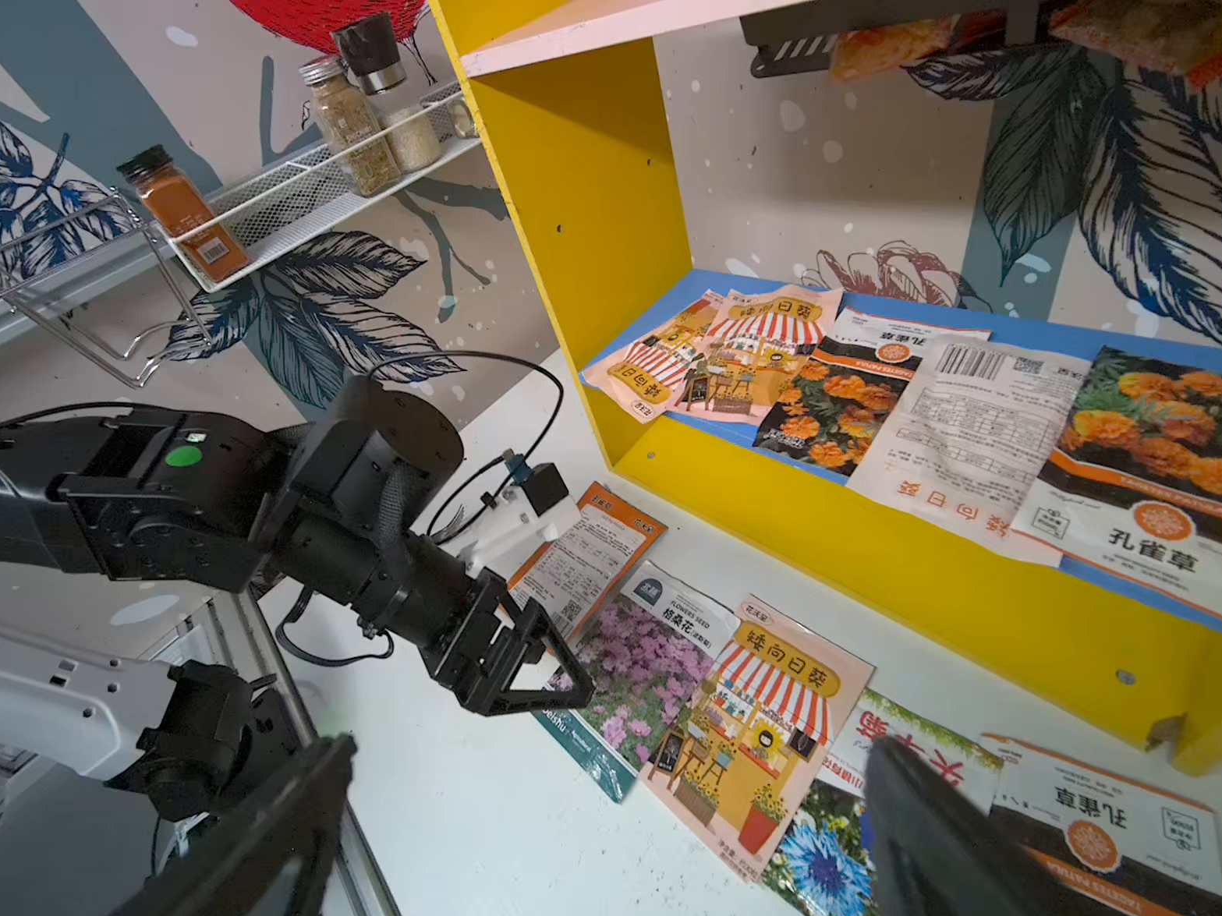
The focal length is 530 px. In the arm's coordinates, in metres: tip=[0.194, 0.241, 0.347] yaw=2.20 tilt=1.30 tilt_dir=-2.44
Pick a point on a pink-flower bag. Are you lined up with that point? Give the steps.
Pink-flower bag: at (637, 673)
Spot straight below the gripper: below the picture
Error right in the picture ≈ -0.055 m
Error up in the picture ≈ 0.186 m
Picture right, in the arm's axes = (cos(yaw), sin(yaw)) = (cos(2.20), sin(2.20)) = (-0.589, 0.808)
Picture up, in the arm's axes = (-sin(yaw), cos(yaw)) = (-0.808, -0.589)
Move = error right × picture right + error up × picture up = -0.055 × (-0.589, 0.808) + 0.186 × (-0.808, -0.589) = (-0.118, -0.154) m
New position = tip + move = (0.194, 0.241) + (-0.118, -0.154) = (0.076, 0.087) m
Length of the move = √((-0.118)² + (-0.154)²) = 0.194 m
Lined up (within 0.02 m)? 0.194 ≥ 0.02, so no
